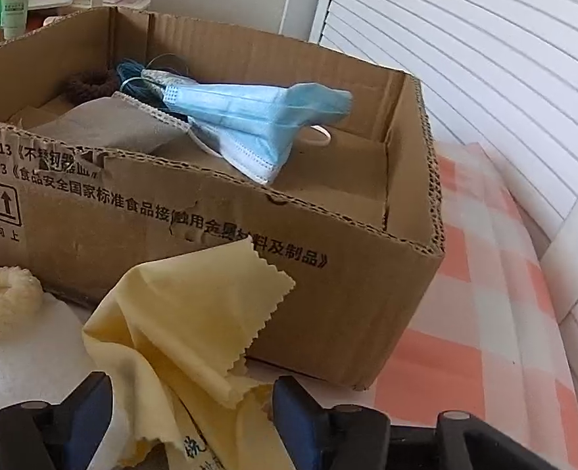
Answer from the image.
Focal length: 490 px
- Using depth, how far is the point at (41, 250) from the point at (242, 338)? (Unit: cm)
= 9
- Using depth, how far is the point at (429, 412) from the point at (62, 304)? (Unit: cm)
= 16
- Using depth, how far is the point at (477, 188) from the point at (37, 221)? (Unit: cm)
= 33
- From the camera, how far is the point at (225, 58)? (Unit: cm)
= 36
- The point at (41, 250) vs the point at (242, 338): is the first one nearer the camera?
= no
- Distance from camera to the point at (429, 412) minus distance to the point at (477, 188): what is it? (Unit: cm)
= -19
